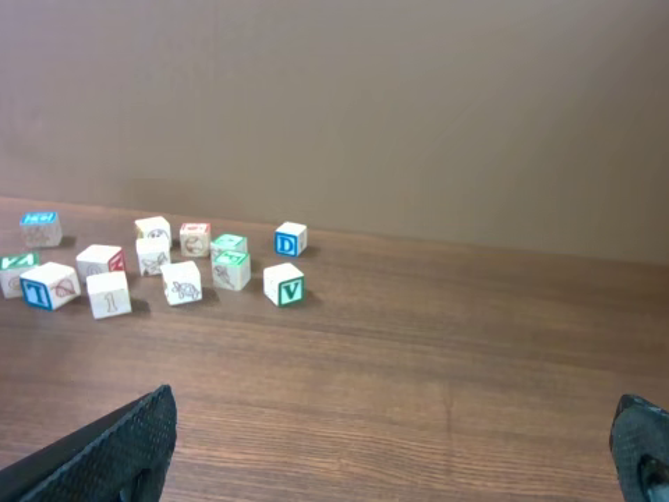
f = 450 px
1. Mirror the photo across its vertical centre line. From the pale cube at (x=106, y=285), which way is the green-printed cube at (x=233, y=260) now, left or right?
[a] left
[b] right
a
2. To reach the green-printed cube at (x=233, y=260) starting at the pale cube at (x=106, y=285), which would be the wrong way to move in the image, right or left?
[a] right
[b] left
b
